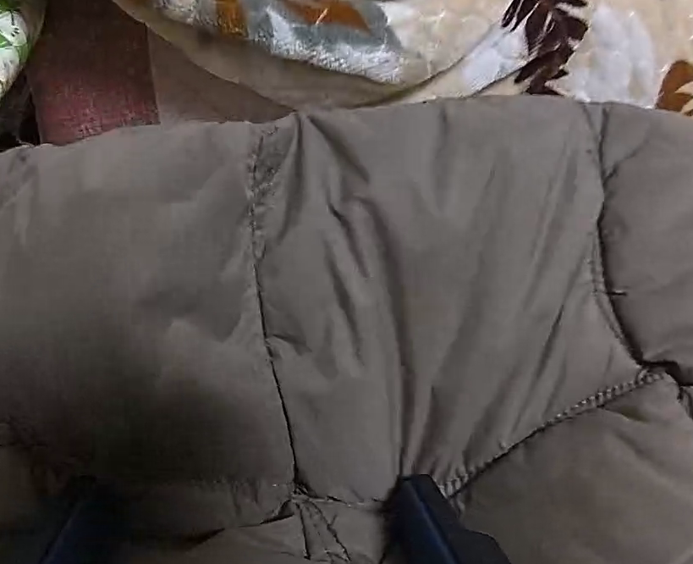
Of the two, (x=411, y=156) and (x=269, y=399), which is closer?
(x=269, y=399)

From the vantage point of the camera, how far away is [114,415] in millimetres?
102

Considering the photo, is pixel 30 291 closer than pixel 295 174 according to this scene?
Yes

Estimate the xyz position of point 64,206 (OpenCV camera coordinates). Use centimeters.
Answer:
(-6.6, -2.0, 11.0)

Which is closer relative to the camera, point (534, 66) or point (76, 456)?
point (76, 456)

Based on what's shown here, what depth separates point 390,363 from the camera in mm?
117

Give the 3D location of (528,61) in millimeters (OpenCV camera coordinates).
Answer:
(114, -134, 283)

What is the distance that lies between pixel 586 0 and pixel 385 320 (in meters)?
0.290

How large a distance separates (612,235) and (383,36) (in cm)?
17.0

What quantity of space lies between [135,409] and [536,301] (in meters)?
0.098

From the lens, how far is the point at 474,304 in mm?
122

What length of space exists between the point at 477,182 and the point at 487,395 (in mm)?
53

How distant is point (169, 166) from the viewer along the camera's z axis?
0.389 ft

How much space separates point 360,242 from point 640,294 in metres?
0.078

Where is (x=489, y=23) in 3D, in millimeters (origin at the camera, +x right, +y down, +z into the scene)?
(88, -150, 270)

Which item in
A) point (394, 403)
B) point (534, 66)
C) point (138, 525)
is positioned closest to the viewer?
point (138, 525)

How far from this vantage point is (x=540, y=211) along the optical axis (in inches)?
5.15

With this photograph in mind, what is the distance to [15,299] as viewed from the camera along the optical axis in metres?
0.104

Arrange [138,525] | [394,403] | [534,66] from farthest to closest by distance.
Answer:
[534,66] > [394,403] > [138,525]

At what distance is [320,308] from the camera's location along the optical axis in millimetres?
115

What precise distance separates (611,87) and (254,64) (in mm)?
226

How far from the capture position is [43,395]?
0.103 meters

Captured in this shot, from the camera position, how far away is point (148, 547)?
8.8 centimetres
